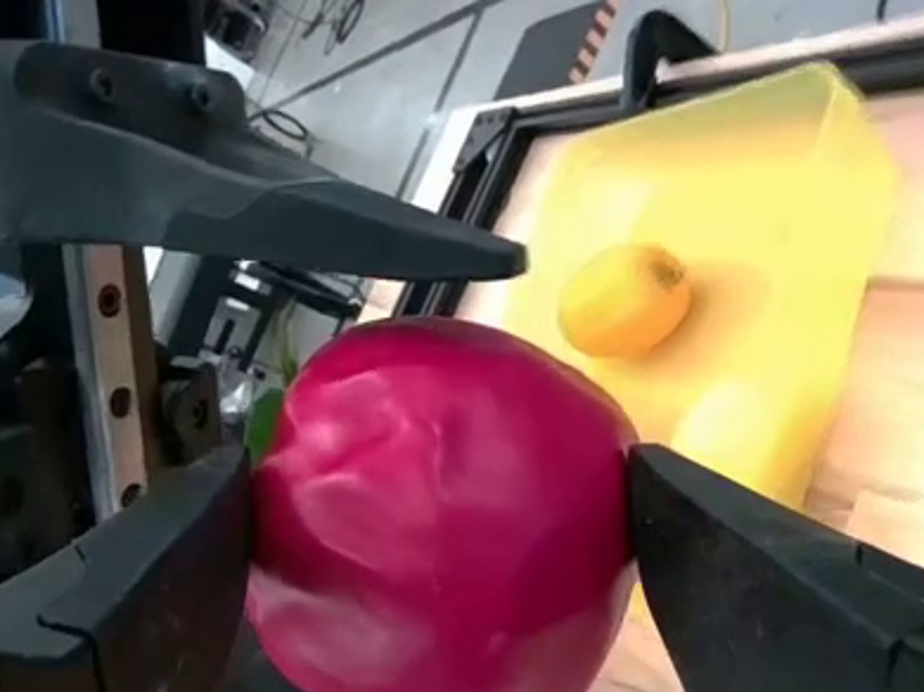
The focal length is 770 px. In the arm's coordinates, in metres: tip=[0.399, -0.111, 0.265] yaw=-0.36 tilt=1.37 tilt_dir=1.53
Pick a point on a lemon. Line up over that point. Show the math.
Lemon: pixel (626, 299)
Spot straight below the gripper: (442, 481)
Error right in the image ≈ -0.075 m, ignoring height (the point only appears right of the landing spot because of the viewpoint)
Error up in the image ≈ 0.265 m
Image right, in the arm's axes = (cos(yaw), sin(yaw)) = (cos(-0.36), sin(-0.36)) = (0.936, -0.352)
Image up, in the arm's axes = (-sin(yaw), cos(yaw)) = (0.352, 0.936)
Move = error right × image right + error up × image up = -0.075 × (0.936, -0.352) + 0.265 × (0.352, 0.936) = (0.023, 0.274) m
New position = tip + move = (0.399, -0.111) + (0.023, 0.274) = (0.422, 0.163) m
Distance to move = √(0.023² + 0.274²) = 0.275 m
Already lined up (within 0.02 m)? 0.275 ≥ 0.02, so no
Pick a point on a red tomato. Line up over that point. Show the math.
Red tomato: pixel (437, 527)
Spot straight below the gripper: (442, 481)
Error right in the image ≈ 0.005 m
Error up in the image ≈ -0.013 m
Image right, in the arm's axes = (cos(yaw), sin(yaw)) = (cos(-0.36), sin(-0.36)) = (0.936, -0.352)
Image up, in the arm's axes = (-sin(yaw), cos(yaw)) = (0.352, 0.936)
Move = error right × image right + error up × image up = 0.005 × (0.936, -0.352) + (-0.013) × (0.352, 0.936) = (0.000, -0.014) m
New position = tip + move = (0.399, -0.111) + (0.000, -0.014) = (0.399, -0.125) m
Distance to move = √(0.000² + (-0.014)²) = 0.014 m
Already lined up (within 0.02 m)? 0.014 < 0.02, so yes
